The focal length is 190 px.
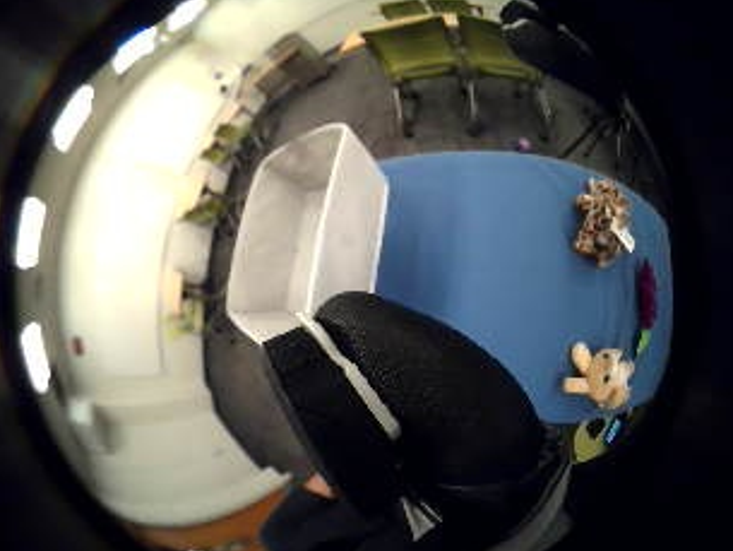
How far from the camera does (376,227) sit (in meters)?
0.309

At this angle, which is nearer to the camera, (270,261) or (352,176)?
(352,176)

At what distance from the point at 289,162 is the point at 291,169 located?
0.073 feet

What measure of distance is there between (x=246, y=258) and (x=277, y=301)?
4.61 inches

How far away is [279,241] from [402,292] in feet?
0.879

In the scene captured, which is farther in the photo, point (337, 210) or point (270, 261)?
point (270, 261)

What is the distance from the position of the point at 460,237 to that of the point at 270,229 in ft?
1.191

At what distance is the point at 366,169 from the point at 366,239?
0.360 ft

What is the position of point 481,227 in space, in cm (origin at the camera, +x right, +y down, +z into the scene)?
(20.6, -7.9, 30.4)

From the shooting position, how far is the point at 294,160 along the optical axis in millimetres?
297

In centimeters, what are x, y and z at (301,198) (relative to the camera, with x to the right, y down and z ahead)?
(-14.6, -18.1, 39.2)

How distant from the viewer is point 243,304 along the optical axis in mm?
305

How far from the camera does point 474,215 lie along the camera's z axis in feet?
1.018

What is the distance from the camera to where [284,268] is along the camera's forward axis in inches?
14.88

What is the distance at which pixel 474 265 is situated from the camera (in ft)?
0.997

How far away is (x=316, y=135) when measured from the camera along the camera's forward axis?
237 millimetres

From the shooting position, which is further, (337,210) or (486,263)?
(486,263)

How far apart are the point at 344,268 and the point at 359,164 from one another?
0.152 m

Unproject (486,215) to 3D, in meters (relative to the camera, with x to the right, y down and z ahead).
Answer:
(0.220, -0.101, 0.303)

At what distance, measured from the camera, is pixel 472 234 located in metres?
0.309

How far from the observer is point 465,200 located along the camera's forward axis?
1.044 feet
